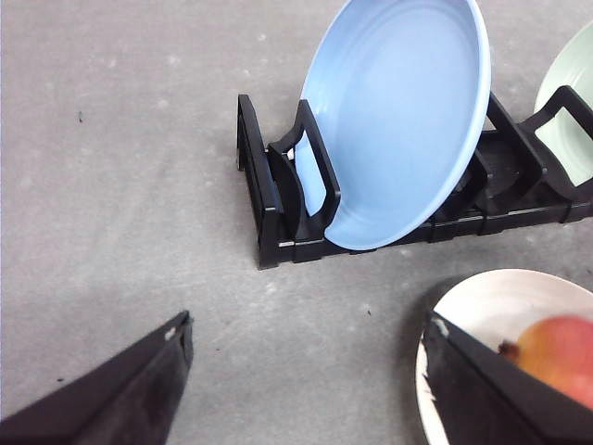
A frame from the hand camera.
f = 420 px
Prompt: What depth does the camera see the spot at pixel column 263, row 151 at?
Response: Approximately 31.4 cm

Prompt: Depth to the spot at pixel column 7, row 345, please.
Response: Approximately 28.2 cm

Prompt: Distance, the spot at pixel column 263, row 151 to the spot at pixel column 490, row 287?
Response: Approximately 21.2 cm

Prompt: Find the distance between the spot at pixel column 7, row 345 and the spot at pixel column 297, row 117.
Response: Approximately 27.2 cm

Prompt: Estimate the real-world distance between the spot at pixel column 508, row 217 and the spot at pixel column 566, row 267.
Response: Approximately 7.0 cm

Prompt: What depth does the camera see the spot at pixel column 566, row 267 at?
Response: Approximately 38.7 cm

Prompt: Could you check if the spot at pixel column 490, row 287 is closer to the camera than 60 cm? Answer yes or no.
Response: Yes

